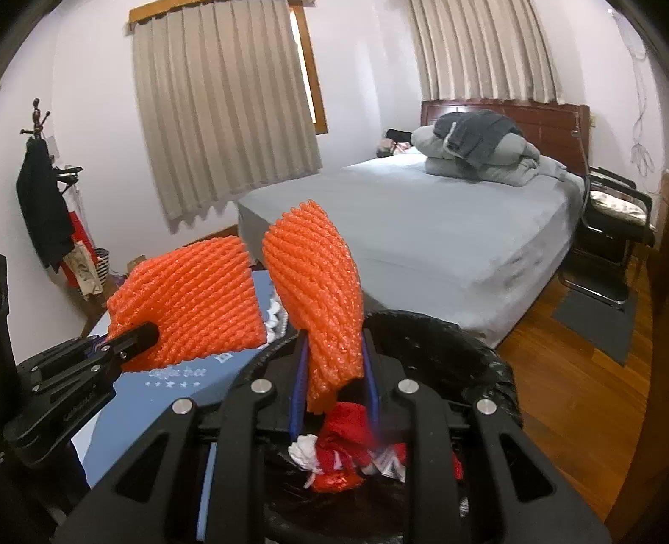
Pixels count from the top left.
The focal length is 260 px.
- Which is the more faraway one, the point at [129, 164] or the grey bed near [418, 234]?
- the point at [129, 164]
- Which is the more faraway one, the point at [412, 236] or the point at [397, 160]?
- the point at [397, 160]
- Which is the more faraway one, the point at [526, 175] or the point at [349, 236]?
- the point at [526, 175]
